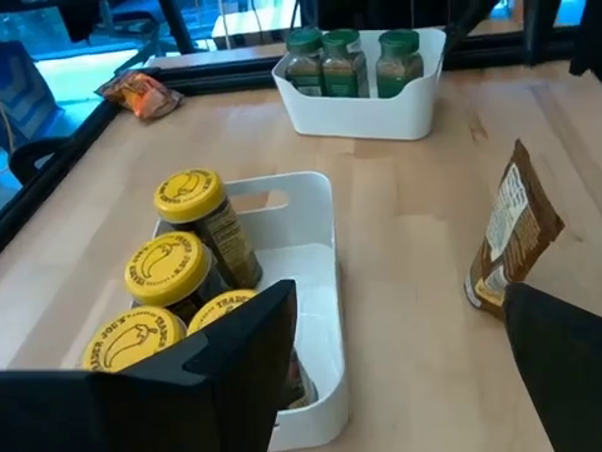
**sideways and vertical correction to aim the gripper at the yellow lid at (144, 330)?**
left: 0.117 m, down: 0.063 m

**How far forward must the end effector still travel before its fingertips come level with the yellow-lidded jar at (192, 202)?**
approximately 0.170 m

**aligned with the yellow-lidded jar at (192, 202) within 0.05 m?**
no

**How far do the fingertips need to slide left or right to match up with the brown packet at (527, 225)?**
right: 0.094 m

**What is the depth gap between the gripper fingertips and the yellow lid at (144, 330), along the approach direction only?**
approximately 0.080 m

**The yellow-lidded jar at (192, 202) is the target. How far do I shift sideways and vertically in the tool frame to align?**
left: 0.121 m, down: 0.022 m

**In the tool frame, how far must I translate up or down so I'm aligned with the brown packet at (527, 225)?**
down: 0.025 m

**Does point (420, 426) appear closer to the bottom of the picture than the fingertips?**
yes

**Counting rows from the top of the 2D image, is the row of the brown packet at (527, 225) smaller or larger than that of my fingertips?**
smaller

